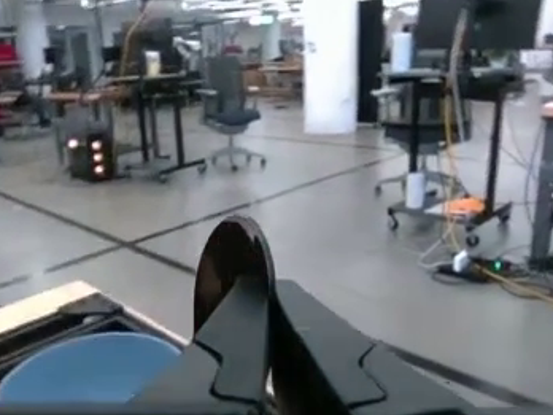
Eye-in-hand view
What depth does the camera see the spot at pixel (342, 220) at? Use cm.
That's 367.7 cm.
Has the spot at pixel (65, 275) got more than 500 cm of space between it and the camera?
No.
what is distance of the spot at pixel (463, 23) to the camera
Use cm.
284.7 cm.
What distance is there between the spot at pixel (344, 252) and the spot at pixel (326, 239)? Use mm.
I'd say 223 mm.
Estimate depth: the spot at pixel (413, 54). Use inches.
It's 124.5 in away.
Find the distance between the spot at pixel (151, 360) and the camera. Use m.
About 0.436 m.
